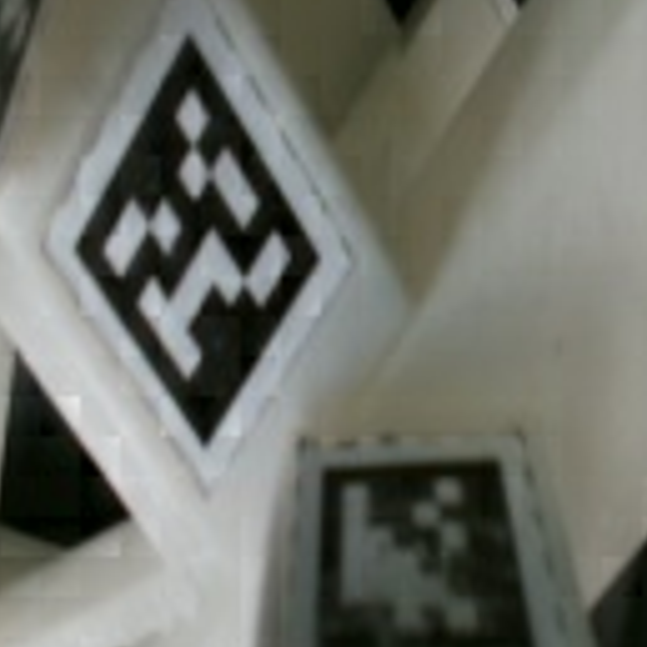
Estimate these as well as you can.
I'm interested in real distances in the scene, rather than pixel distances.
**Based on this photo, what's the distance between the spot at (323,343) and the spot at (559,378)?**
about 27 millimeters

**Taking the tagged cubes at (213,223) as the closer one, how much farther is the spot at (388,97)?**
about 73 millimeters

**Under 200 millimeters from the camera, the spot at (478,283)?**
yes

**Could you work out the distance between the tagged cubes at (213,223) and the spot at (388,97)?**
about 80 millimeters

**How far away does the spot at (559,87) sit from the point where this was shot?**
about 82 millimeters

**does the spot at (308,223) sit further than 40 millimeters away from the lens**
yes

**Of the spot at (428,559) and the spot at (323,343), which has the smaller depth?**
the spot at (428,559)

